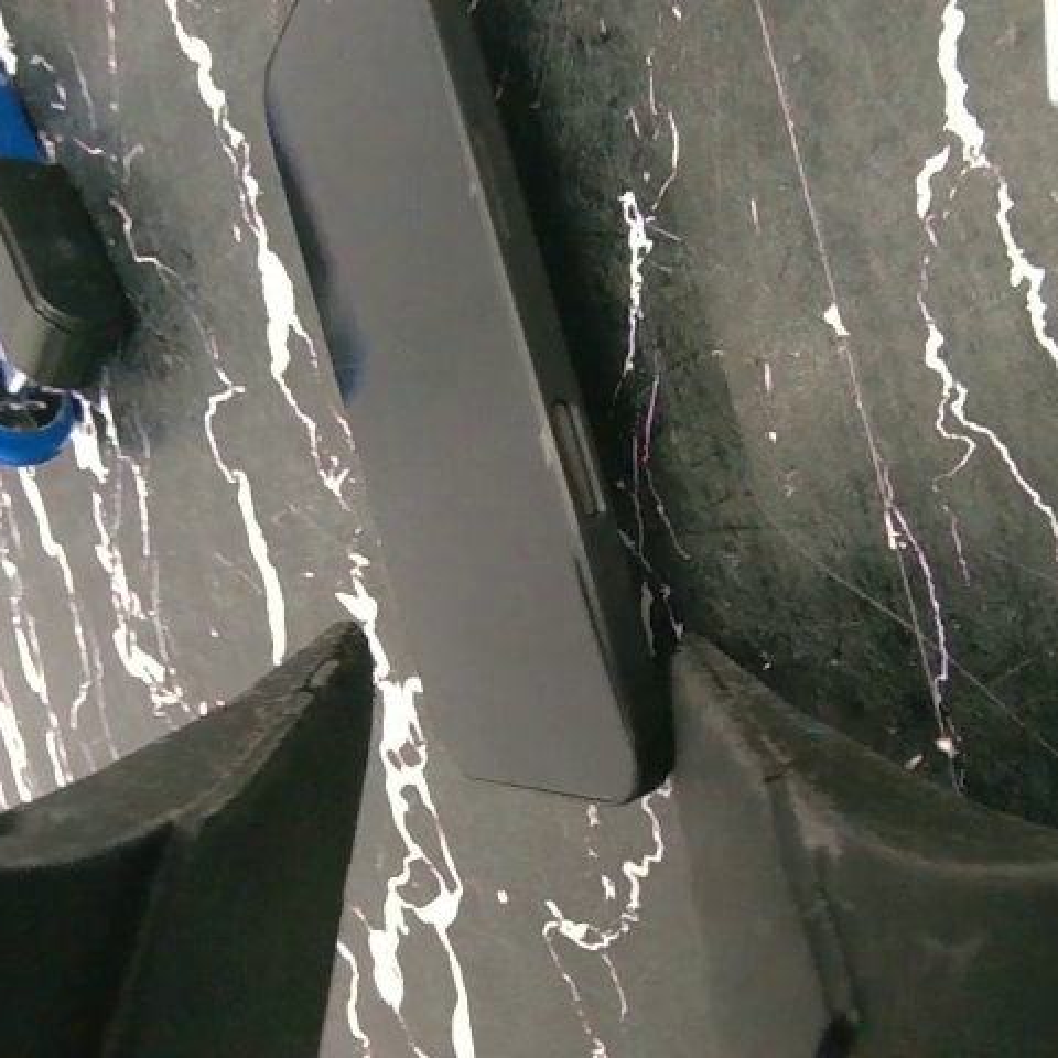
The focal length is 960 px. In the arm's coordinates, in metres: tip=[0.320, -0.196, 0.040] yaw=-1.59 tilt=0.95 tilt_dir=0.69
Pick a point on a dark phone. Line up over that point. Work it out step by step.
Dark phone: at (446, 342)
Where the gripper would land: (550, 638)
Offset right in the image ≈ -0.022 m
Offset up in the image ≈ 0.048 m
Image right, in the arm's axes = (cos(yaw), sin(yaw)) = (cos(-1.59), sin(-1.59)) = (-0.019, -1.000)
Image up, in the arm's axes = (-sin(yaw), cos(yaw)) = (1.000, -0.019)
Move = offset right × image right + offset up × image up = -0.022 × (-0.019, -1.000) + 0.048 × (1.000, -0.019) = (0.048, 0.021) m
New position = tip + move = (0.320, -0.196) + (0.048, 0.021) = (0.368, -0.175) m
Length of the move = √(0.048² + 0.021²) = 0.052 m
Lined up already (within 0.02 m)? 0.052 ≥ 0.02, so no
